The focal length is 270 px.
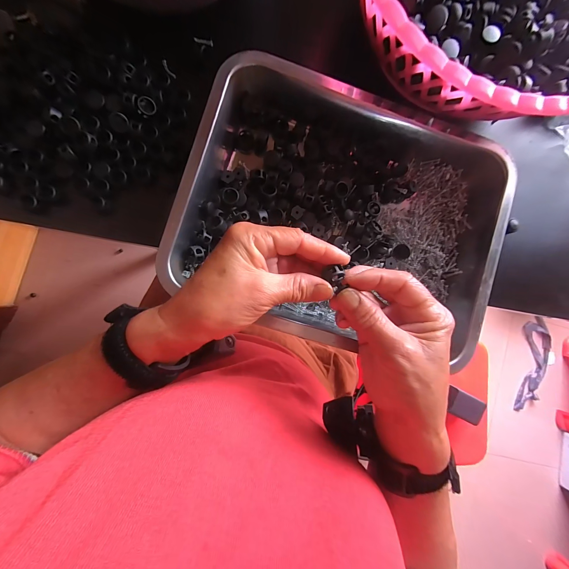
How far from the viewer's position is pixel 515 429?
1.172 metres

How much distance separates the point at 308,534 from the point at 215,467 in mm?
68

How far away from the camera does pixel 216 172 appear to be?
0.884ft

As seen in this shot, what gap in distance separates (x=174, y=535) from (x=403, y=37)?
0.346m

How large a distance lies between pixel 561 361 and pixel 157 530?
173.6cm

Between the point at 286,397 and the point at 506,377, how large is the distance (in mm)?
1363

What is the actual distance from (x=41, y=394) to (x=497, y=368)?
4.969ft

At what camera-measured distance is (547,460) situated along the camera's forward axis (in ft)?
3.908

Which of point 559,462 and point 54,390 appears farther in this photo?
point 559,462

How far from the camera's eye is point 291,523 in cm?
15.8

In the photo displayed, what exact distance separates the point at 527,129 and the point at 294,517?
1.662 feet

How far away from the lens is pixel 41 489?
0.125 meters

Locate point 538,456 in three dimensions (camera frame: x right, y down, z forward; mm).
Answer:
(1129, 764, 1189)

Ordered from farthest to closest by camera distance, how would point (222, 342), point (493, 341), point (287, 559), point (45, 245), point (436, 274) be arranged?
point (493, 341) → point (45, 245) → point (436, 274) → point (222, 342) → point (287, 559)

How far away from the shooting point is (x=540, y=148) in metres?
0.352

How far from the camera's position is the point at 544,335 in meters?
1.175

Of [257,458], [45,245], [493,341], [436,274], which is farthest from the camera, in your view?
[493,341]

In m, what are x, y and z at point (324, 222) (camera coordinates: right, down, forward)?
(0.043, -0.066, 0.287)

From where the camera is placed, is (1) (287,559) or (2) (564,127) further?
(2) (564,127)

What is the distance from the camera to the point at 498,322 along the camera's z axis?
117.6 cm

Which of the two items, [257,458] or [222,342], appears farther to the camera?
[222,342]

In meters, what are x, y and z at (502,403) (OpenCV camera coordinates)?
(0.958, 0.524, 1.177)

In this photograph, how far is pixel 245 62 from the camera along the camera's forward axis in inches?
9.59
